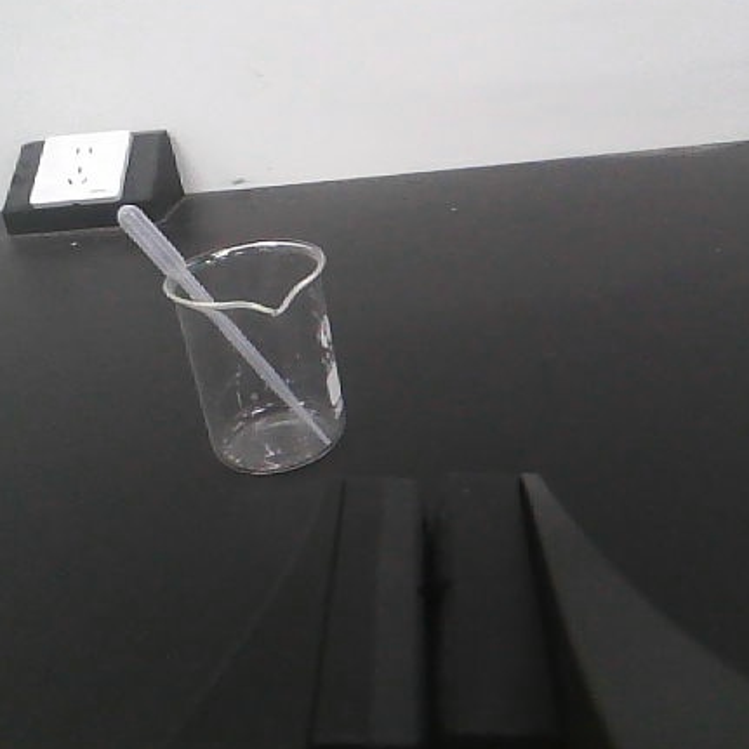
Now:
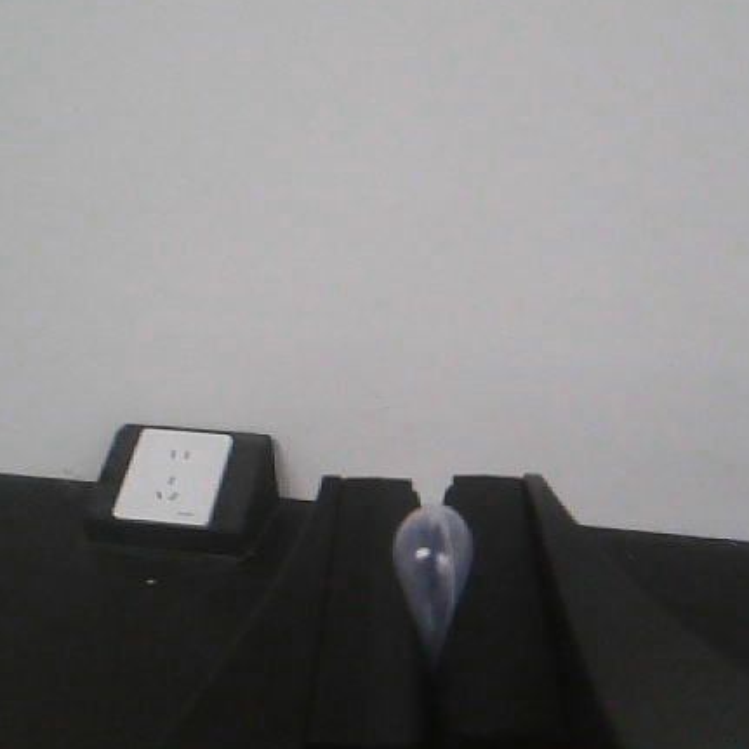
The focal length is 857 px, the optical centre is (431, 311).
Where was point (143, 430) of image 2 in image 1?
[46, 140]
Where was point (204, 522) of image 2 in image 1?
[115, 193]
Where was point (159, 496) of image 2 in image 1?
[70, 182]
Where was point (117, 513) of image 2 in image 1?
[33, 201]
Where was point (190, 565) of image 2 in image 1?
[110, 232]
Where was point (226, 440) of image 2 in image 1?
[126, 135]
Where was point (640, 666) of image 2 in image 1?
on the gripper
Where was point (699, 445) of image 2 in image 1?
[539, 68]
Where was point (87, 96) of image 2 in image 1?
out of view
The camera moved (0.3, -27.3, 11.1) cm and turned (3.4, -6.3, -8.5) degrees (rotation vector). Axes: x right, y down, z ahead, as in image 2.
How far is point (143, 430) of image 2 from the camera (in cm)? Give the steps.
In image 1: (46, 140)
Lens distortion: small
Without the rotation = (46, 140) rotated by (-3.4, 6.3, 8.5) degrees = (182, 153)
Shift in y = 153 - 430 = -277 px
Pixels from centre = 153 - 311 = -158 px
Depth = (focal length × move down - pixels from centre × move ahead) / shift = (857 × (-27.3) - (-158) × 11.1) / (-277) = (-23396.1 - (-1753.8)) / (-277) = -21642.3 / (-277) = 78.1 cm
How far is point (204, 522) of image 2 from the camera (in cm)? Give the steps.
In image 1: (115, 193)
Lens distortion: small
Without the rotation = (115, 193) rotated by (-3.4, 6.3, 8.5) degrees = (236, 211)
Shift in y = 211 - 522 = -311 px
Pixels from centre = 211 - 311 = -100 px
Depth = (focal length × move down - pixels from centre × move ahead) / shift = (857 × (-27.3) - (-100) × 11.1) / (-311) = (-23396.1 - (-1110)) / (-311) = -22286.1 / (-311) = 71.7 cm
